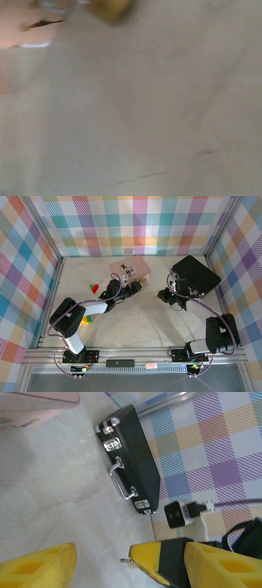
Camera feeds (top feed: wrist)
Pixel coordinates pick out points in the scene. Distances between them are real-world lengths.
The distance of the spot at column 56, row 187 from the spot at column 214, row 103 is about 22.7 cm.
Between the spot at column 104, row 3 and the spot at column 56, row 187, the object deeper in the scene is the spot at column 56, row 187.
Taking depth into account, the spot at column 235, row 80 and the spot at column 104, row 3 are 10.5 cm apart.
